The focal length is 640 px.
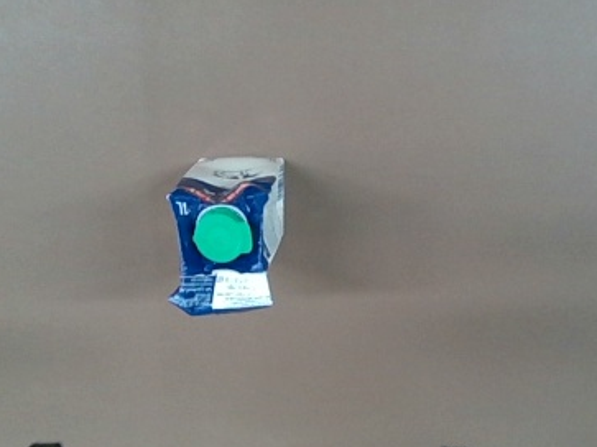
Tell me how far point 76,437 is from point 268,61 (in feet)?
1.319

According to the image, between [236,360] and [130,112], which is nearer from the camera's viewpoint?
[130,112]

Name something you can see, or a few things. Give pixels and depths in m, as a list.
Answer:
- round green cap [226, 235]: 0.372 m

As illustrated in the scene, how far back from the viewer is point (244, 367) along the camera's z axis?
1.965ft

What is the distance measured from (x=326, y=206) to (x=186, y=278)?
0.211 m

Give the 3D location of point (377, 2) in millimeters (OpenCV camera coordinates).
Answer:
(66, -184, 532)

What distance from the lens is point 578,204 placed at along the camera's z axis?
56.8 centimetres

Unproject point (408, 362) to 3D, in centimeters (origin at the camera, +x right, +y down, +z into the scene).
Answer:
(10.4, 13.1, 59.8)

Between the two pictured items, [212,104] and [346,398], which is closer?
[212,104]

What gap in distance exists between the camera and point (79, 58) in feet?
1.774

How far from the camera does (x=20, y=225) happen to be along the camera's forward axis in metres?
0.570

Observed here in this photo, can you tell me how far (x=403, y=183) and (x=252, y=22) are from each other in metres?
0.189

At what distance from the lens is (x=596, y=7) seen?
1.751ft

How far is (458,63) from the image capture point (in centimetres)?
54.3

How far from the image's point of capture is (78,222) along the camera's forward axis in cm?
57.0

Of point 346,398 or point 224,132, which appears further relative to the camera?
point 346,398

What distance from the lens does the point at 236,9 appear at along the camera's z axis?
533 mm

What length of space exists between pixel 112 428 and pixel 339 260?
275 millimetres
